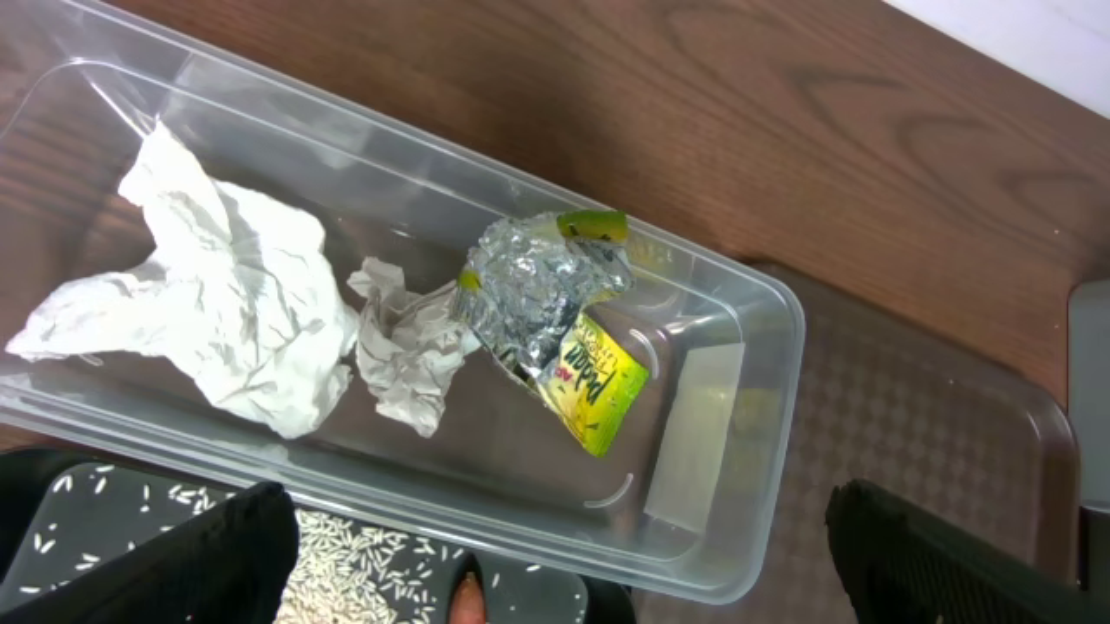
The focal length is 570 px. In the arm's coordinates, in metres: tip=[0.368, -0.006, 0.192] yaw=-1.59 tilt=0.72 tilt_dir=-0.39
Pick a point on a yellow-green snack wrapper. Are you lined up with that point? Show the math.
Yellow-green snack wrapper: at (592, 377)
Going straight down, the gripper lands at: (436, 456)
Error right in the picture ≈ 0.076 m
Error up in the picture ≈ 0.041 m
Picture right, in the arm's axes = (cos(yaw), sin(yaw)) = (cos(-1.59), sin(-1.59)) = (-0.019, -1.000)
Picture up, in the arm's axes = (-sin(yaw), cos(yaw)) = (1.000, -0.019)
Move = error right × picture right + error up × picture up = 0.076 × (-0.019, -1.000) + 0.041 × (1.000, -0.019) = (0.040, -0.077) m
New position = tip + move = (0.368, -0.006) + (0.040, -0.077) = (0.408, -0.083) m
Distance to move = √(0.040² + (-0.077)²) = 0.087 m
Lined up (within 0.02 m)? 0.087 ≥ 0.02, so no
